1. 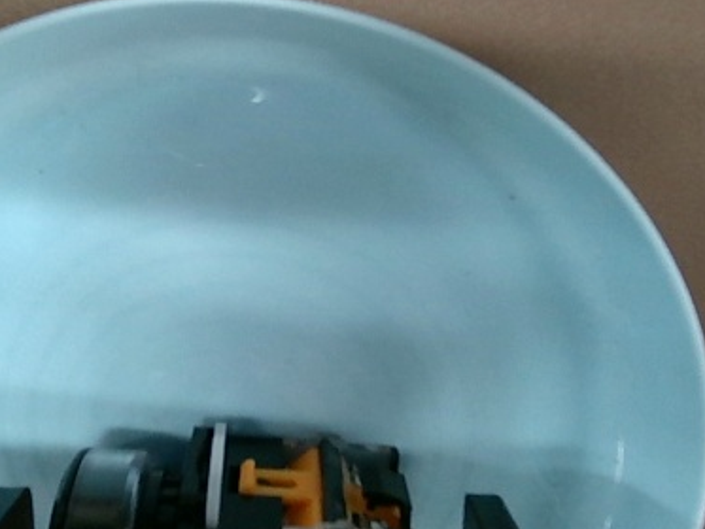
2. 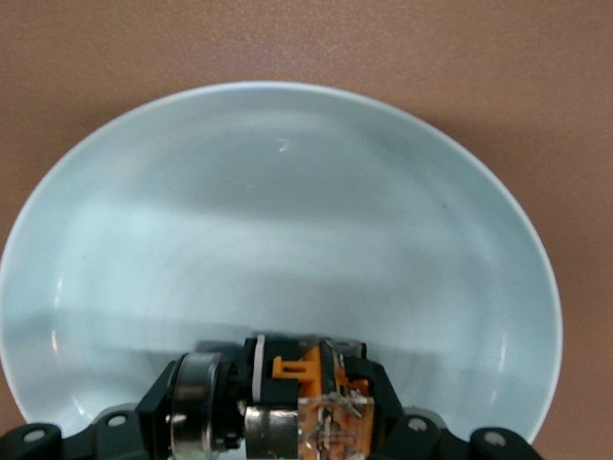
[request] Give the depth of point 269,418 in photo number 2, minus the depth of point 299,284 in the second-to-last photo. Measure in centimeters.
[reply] -2.8 centimeters
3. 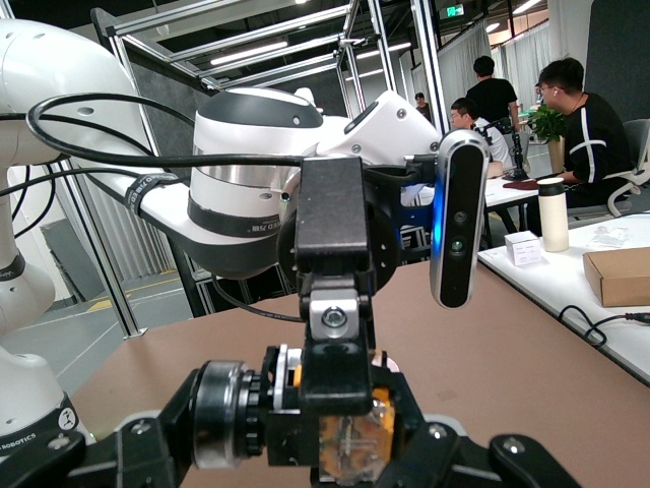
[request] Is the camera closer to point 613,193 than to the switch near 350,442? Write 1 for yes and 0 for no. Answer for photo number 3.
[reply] 0
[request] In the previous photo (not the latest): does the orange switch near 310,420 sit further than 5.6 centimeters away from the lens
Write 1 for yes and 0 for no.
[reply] 1
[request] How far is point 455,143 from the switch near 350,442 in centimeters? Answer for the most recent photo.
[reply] 18.5 centimeters
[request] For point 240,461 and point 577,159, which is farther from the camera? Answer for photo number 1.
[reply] point 240,461
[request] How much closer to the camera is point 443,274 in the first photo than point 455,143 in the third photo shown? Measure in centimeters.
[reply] 9.4 centimeters
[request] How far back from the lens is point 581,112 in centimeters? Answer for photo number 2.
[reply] 12.1 centimeters
